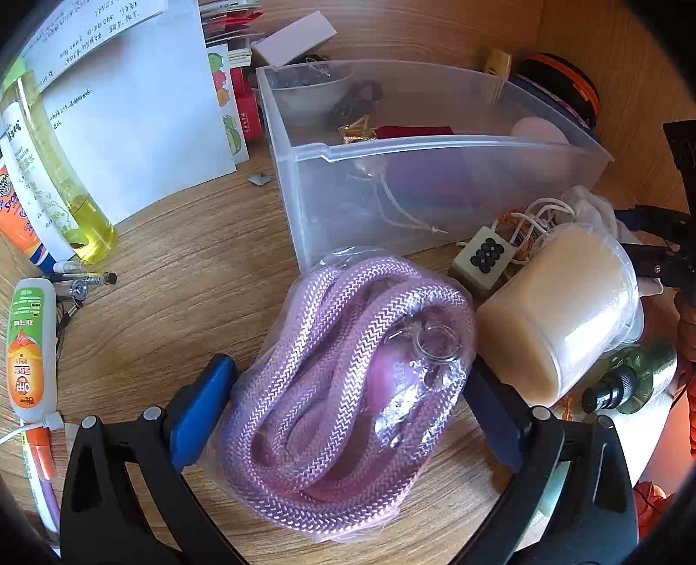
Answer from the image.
The distance between the lens and pixel column 415, row 187 is 10.5cm.
The depth of pixel column 569, row 188 is 15.0cm.
The range from the camera to pixel column 562, row 337 is 6.8cm.
Seen from the camera, of pixel column 570, row 354 and pixel column 289, row 55 the further one is pixel column 289, row 55.
Between pixel column 569, row 188 and pixel column 289, row 55, the distance is 26.4cm.
The camera's distance to pixel column 430, row 369 comes out to 8.7cm.
Pixel column 319, row 454 is at a depth of 7.3cm.
